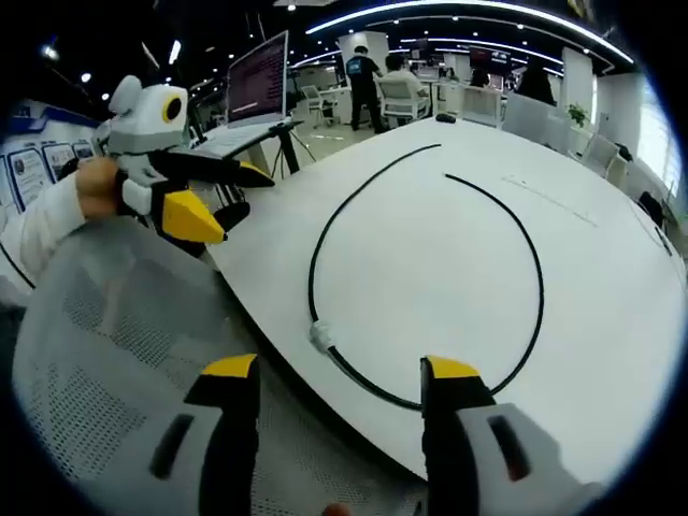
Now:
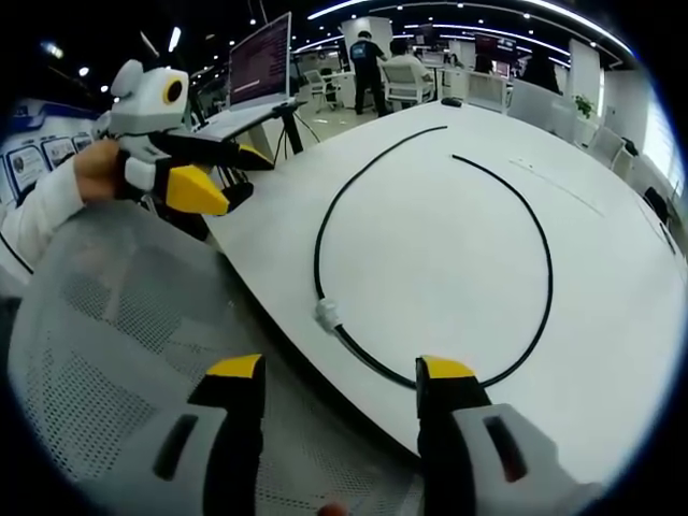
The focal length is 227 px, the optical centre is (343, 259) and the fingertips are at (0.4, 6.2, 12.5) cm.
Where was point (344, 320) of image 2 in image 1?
[338, 341]
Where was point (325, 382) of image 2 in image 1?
[319, 401]
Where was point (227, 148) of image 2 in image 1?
[227, 166]
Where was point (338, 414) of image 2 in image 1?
[332, 432]
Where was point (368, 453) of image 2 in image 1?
[363, 468]
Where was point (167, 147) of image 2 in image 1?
[165, 169]
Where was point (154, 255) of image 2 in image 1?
[152, 271]
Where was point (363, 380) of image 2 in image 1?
[357, 399]
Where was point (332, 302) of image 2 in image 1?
[326, 324]
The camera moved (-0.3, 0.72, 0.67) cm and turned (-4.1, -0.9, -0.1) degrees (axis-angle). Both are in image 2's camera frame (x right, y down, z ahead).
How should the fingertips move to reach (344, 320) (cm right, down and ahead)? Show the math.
Same point in image 1: (338, 341)
Lens distortion: small
With the camera's turn undone = (338, 341) rotated by (4.1, 0.9, 0.1) degrees = (342, 323)
Shift in y = 323 - 320 = 3 px, too small to triangulate
Depth by eye ~ 22.9 cm
Right of the camera ~ 0.1 cm
Down from the camera ~ 6.4 cm
From the fingertips = (right, down, depth) - fingertips = (0.1, 6.4, 22.9) - (0.4, 6.2, 12.5) = (-0.3, 0.2, 10.4) cm
Between the fingers? no
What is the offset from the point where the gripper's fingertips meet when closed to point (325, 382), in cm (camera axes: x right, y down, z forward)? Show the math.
Same point in image 1: (319, 401)
Lens distortion: too large to triangulate
Depth by eye ~ 19.7 cm
Right of the camera ~ -1.8 cm
Down from the camera ~ 12.0 cm
From the fingertips = (right, down, depth) - fingertips = (-1.8, 12.0, 19.7) - (0.4, 6.2, 12.5) = (-2.2, 5.8, 7.2) cm
Between the fingers? no
